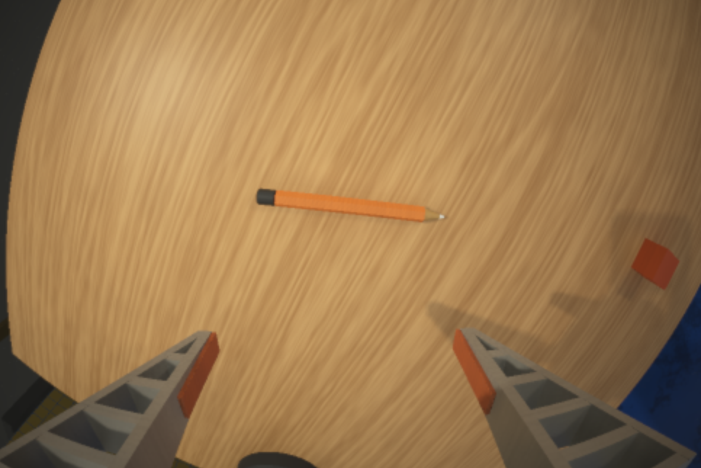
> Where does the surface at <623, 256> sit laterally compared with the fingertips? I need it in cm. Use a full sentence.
Laterally, the surface at <623, 256> lies away from the gripper tips by 24.8 centimetres to the right.
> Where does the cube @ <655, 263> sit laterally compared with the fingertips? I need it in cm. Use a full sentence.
Laterally, the cube @ <655, 263> lies away from the gripper tips by 26.8 centimetres to the right.
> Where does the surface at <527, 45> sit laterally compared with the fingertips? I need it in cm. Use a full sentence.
Laterally, the surface at <527, 45> lies away from the gripper tips by 12.8 centimetres to the right.
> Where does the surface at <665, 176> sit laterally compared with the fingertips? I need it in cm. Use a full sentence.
Laterally, the surface at <665, 176> lies away from the gripper tips by 29.1 centimetres to the right.
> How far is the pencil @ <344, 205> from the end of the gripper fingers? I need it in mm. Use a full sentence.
The Euclidean distance from the gripper fingertips to the pencil @ <344, 205> is 114 millimetres.
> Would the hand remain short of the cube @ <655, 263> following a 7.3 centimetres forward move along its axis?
yes
